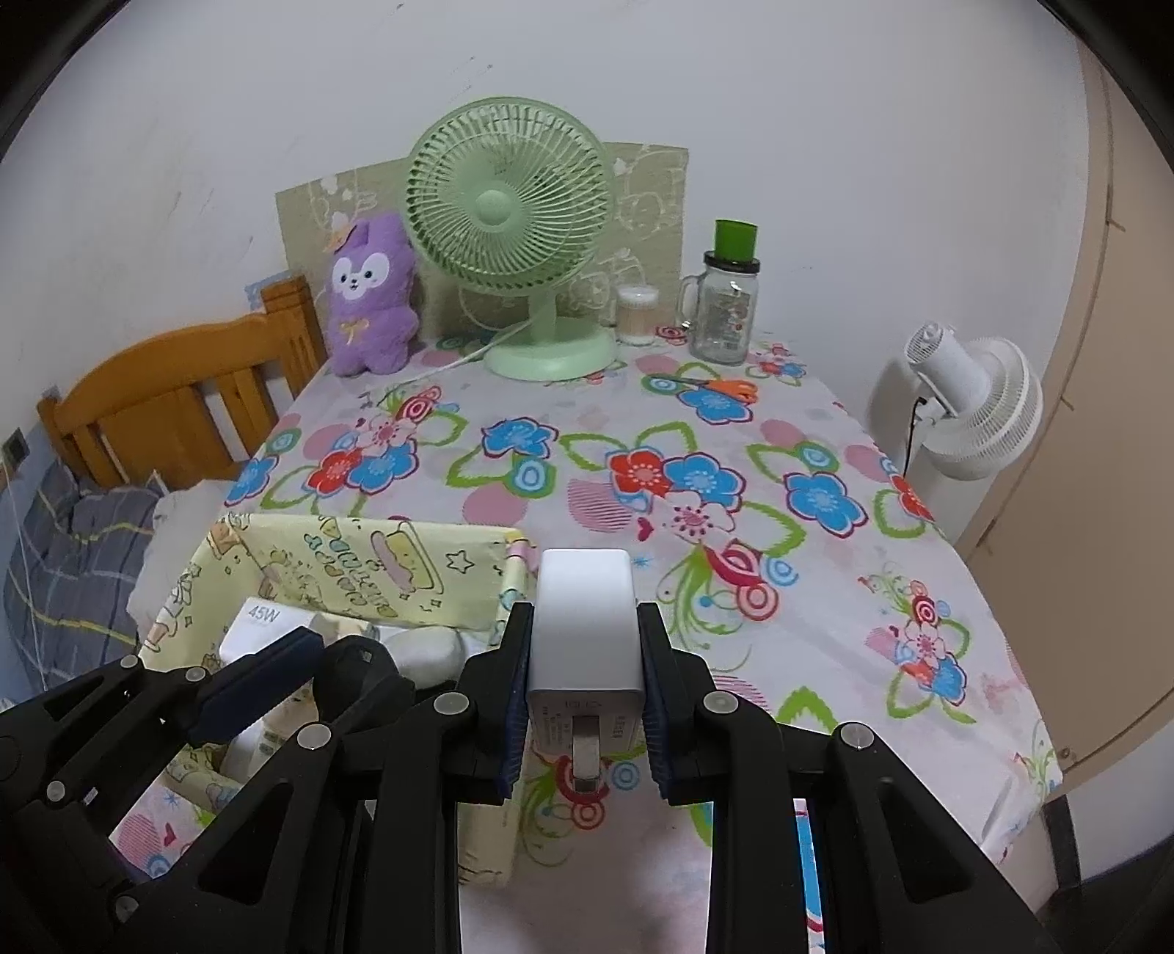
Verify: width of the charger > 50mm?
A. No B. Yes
A
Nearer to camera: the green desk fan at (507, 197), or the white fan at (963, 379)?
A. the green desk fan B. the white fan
A
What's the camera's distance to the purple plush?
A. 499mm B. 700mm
A
